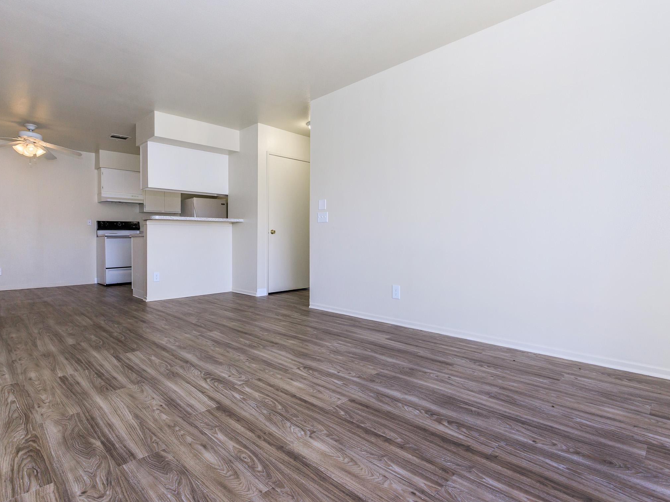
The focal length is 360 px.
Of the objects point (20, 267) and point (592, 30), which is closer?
point (592, 30)

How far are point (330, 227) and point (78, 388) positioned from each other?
2.54 meters

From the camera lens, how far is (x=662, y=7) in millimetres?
2022

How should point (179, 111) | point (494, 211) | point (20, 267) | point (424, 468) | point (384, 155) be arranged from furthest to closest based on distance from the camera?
point (20, 267) > point (179, 111) > point (384, 155) > point (494, 211) > point (424, 468)

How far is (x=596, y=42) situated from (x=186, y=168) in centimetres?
442

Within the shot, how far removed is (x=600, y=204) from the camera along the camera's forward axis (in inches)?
86.7

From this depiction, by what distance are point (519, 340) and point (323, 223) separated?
2.17 m

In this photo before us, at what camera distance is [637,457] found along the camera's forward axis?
131 centimetres

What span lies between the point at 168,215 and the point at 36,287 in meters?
2.29

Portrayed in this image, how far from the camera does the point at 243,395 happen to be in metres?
1.77

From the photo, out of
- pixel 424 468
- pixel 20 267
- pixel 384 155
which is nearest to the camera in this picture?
pixel 424 468

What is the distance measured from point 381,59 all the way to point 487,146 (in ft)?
3.94

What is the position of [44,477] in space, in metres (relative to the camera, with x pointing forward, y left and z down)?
(1.14, 0.94, 0.74)

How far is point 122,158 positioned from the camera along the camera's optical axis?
6.18m

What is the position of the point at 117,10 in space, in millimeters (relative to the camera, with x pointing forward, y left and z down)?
(2350, 1442, -1594)

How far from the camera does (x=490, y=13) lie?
245cm

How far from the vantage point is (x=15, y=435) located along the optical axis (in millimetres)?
1382

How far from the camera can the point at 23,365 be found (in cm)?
217

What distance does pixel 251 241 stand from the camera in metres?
4.82

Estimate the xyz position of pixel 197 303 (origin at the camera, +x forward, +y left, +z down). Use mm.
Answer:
(4212, 1633, 631)

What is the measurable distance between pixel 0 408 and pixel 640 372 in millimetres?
3344

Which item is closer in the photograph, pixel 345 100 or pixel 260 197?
pixel 345 100
